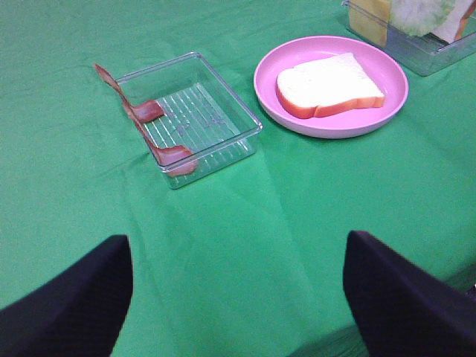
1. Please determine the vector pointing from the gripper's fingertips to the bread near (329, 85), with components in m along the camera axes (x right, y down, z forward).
[0.130, -0.138, 0.393]
